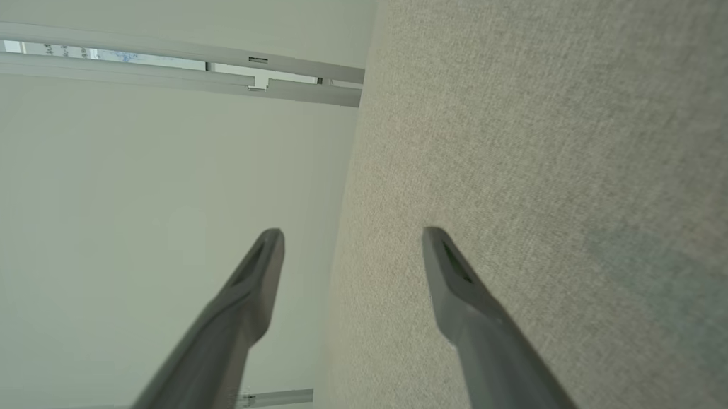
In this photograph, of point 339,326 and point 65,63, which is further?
point 65,63

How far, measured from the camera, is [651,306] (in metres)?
0.106

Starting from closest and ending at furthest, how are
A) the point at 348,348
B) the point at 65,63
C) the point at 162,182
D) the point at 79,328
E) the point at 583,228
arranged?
the point at 583,228, the point at 348,348, the point at 65,63, the point at 162,182, the point at 79,328

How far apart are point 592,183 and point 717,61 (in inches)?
1.79

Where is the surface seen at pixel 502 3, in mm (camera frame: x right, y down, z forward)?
(65, -94, 167)

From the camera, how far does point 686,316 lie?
0.098 m

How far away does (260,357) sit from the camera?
3.405 ft

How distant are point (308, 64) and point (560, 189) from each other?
648mm

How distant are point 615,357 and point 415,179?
0.149m

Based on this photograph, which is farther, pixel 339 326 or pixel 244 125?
pixel 244 125

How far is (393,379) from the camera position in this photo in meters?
0.261

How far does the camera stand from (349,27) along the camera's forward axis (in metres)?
0.677

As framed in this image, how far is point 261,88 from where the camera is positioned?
0.690 metres

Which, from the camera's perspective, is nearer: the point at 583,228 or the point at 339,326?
the point at 583,228

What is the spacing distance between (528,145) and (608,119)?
0.033 metres

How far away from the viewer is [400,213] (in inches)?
10.30

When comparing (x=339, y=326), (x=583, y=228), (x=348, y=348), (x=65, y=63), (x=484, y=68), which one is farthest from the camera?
(x=65, y=63)

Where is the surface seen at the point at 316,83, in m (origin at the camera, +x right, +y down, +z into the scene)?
(-0.096, -0.248, 0.713)

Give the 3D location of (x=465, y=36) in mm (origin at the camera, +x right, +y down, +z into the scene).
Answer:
(56, -92, 195)

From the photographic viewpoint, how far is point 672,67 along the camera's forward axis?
102 mm

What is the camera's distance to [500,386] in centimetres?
6.5

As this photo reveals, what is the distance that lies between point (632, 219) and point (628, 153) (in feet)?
0.067

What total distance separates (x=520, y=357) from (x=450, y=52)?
7.32 inches
